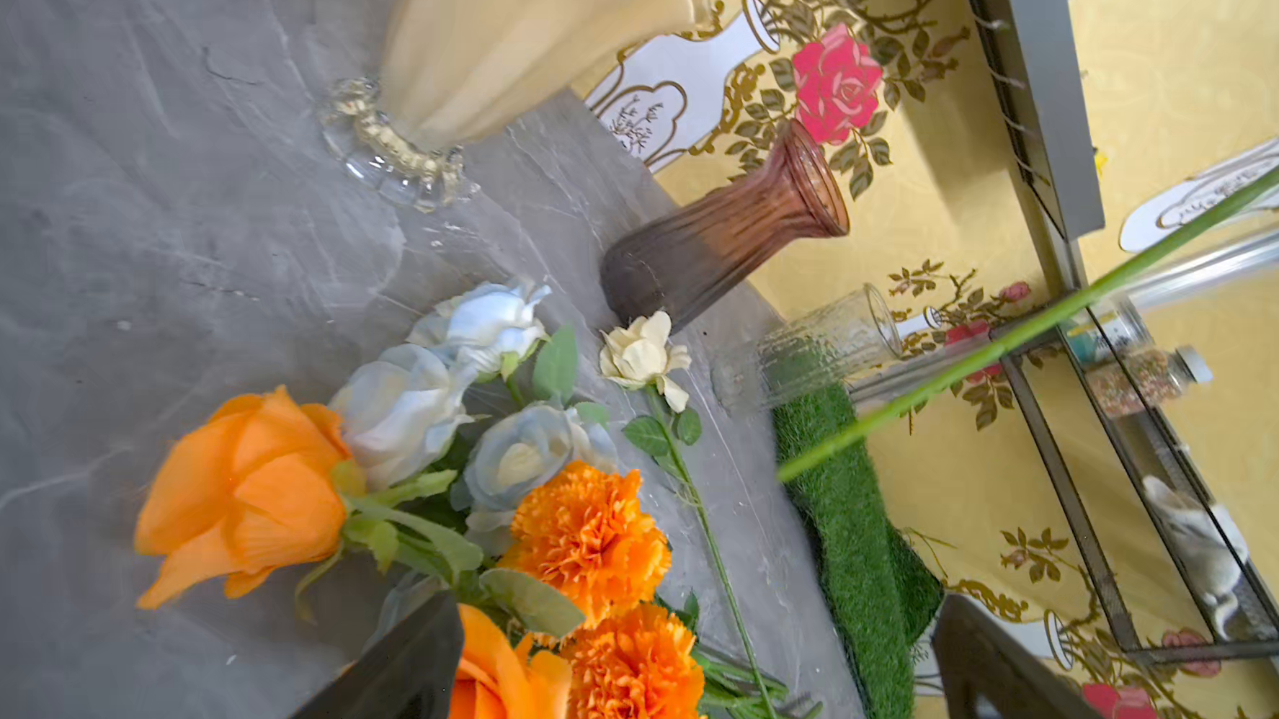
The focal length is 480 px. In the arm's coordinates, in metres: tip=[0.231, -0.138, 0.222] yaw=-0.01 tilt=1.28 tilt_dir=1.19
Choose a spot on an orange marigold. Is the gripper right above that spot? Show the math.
Orange marigold: at (588, 544)
Where the gripper would land: (301, 676)
Gap right in the picture ≈ 0.056 m
Gap up in the picture ≈ 0.044 m
Picture right, in the arm's axes = (cos(yaw), sin(yaw)) = (cos(-0.01), sin(-0.01)) = (1.000, -0.010)
Picture up, in the arm's axes = (-sin(yaw), cos(yaw)) = (0.010, 1.000)
Move = gap right × picture right + gap up × picture up = 0.056 × (1.000, -0.010) + 0.044 × (0.010, 1.000) = (0.056, 0.043) m
New position = tip + move = (0.231, -0.138) + (0.056, 0.043) = (0.287, -0.095) m
Length of the move = √(0.056² + 0.043²) = 0.071 m
Lined up (within 0.02 m)? 0.071 ≥ 0.02, so no
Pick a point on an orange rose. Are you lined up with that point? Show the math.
Orange rose: at (242, 514)
Where the gripper would land: (301, 676)
Gap right in the picture ≈ -0.054 m
Gap up in the picture ≈ 0.038 m
Picture right, in the arm's axes = (cos(yaw), sin(yaw)) = (cos(-0.01), sin(-0.01)) = (1.000, -0.010)
Picture up, in the arm's axes = (-sin(yaw), cos(yaw)) = (0.010, 1.000)
Move = gap right × picture right + gap up × picture up = -0.054 × (1.000, -0.010) + 0.038 × (0.010, 1.000) = (-0.054, 0.039) m
New position = tip + move = (0.231, -0.138) + (-0.054, 0.039) = (0.177, -0.099) m
Length of the move = √((-0.054)² + 0.039²) = 0.067 m
Lined up (within 0.02 m)? 0.067 ≥ 0.02, so no
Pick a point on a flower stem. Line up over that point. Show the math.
Flower stem: at (761, 685)
Where the gripper would land: (301, 676)
Gap right in the picture ≈ 0.333 m
Gap up in the picture ≈ 0.009 m
Picture right, in the arm's axes = (cos(yaw), sin(yaw)) = (cos(-0.01), sin(-0.01)) = (1.000, -0.010)
Picture up, in the arm's axes = (-sin(yaw), cos(yaw)) = (0.010, 1.000)
Move = gap right × picture right + gap up × picture up = 0.333 × (1.000, -0.010) + 0.009 × (0.010, 1.000) = (0.333, 0.006) m
New position = tip + move = (0.231, -0.138) + (0.333, 0.006) = (0.564, -0.132) m
Length of the move = √(0.333² + 0.006²) = 0.333 m
Lined up already (within 0.02 m)? 0.333 ≥ 0.02, so no
